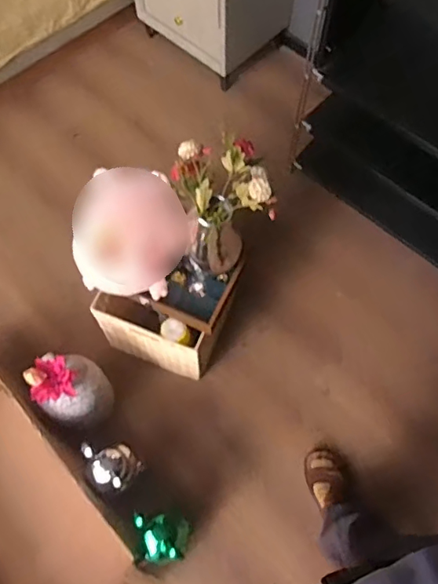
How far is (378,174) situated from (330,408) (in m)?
0.686

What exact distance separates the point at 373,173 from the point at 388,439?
75.8 cm

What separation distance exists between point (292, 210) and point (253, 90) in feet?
1.875

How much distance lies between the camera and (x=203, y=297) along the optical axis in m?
1.240

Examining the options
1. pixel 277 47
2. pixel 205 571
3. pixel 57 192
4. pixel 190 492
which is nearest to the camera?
pixel 205 571

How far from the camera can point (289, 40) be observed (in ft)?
6.404

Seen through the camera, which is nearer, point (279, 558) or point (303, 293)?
point (279, 558)

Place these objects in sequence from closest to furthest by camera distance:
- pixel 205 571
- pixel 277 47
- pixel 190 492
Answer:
pixel 205 571 < pixel 190 492 < pixel 277 47

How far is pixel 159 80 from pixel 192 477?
1.510 metres

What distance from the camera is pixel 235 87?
1904 millimetres

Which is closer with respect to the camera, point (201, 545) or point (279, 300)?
point (201, 545)

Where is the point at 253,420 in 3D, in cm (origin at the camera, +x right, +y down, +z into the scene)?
(9.9, 35.4, 142.4)

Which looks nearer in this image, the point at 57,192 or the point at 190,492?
the point at 190,492

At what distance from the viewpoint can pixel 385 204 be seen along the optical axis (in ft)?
4.982

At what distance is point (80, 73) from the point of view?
6.274 feet

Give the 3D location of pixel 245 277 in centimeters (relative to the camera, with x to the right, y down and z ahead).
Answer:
(8.0, -4.5, 151.5)

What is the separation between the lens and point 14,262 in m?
1.651

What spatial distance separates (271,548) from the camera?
4.197 feet

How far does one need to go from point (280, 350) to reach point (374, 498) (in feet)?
1.532

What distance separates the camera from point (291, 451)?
54.87 inches

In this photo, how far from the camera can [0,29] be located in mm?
1646

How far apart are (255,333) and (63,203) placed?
80.7 cm

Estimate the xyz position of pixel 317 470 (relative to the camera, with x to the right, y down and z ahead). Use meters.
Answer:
(0.255, 0.457, 1.320)
